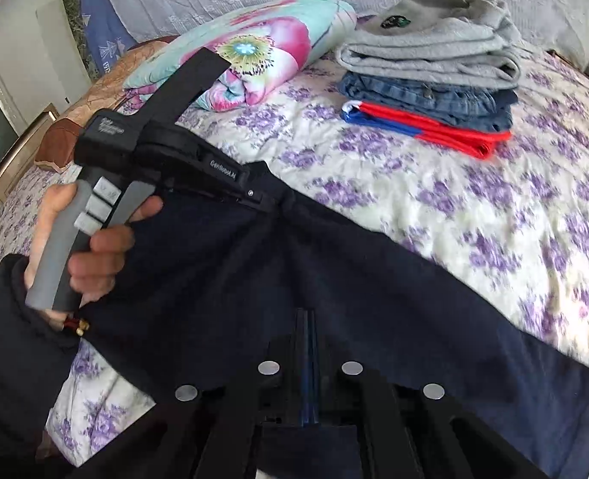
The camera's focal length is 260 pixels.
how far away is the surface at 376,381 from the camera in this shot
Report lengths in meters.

0.069 m

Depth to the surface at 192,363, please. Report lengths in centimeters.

17.9 cm

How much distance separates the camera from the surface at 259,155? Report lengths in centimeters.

31.1 cm

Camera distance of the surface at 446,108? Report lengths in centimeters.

25.2 cm

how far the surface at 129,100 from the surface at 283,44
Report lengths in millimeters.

436 mm

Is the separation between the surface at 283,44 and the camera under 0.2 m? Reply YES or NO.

NO

